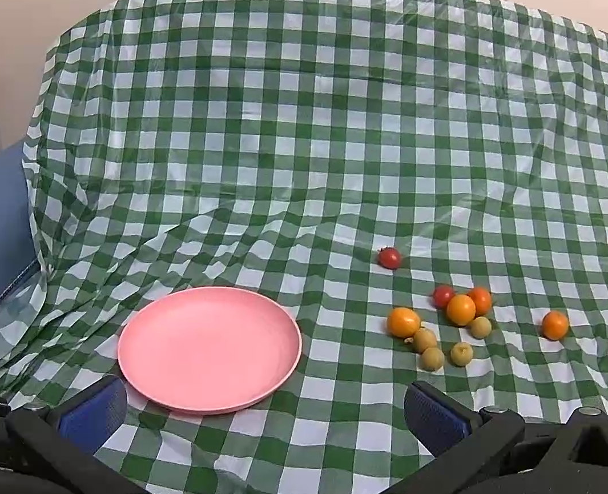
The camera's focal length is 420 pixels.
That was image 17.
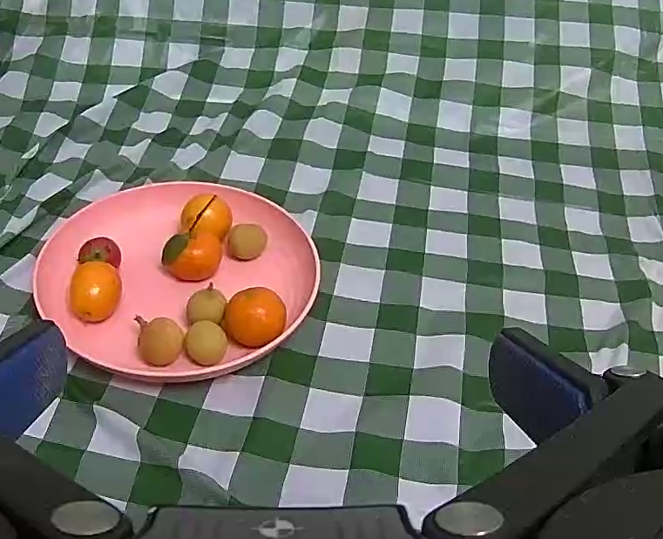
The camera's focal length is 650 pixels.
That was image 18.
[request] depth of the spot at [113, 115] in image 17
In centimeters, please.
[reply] Depth: 68.9 centimeters.
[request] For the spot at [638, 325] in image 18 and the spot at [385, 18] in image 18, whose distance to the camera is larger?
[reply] The spot at [385, 18] in image 18 is the farther one.
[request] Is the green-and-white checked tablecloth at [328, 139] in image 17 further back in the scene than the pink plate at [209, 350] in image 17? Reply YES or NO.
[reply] YES
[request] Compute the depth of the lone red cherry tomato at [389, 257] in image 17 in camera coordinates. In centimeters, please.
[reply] That's 61.2 centimeters.
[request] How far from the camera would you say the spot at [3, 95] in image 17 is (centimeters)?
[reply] Approximately 91.7 centimeters.
